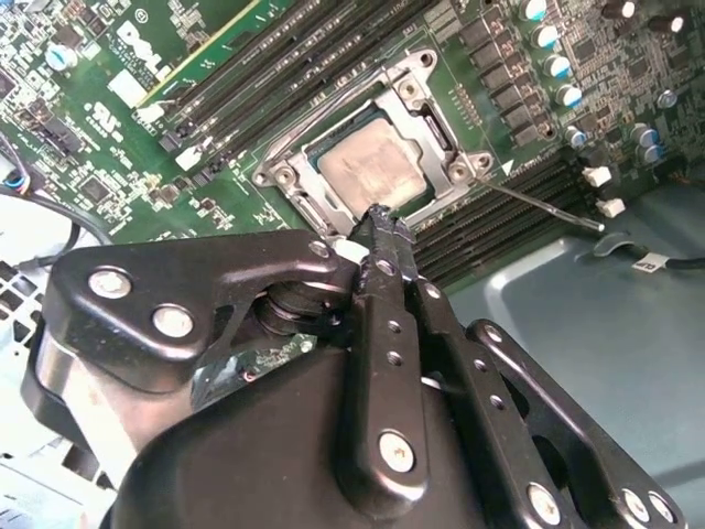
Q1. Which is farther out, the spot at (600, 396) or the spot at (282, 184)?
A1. the spot at (282, 184)

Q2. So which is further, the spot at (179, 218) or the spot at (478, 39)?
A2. the spot at (179, 218)

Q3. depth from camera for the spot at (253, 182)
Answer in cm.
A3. 21.8cm

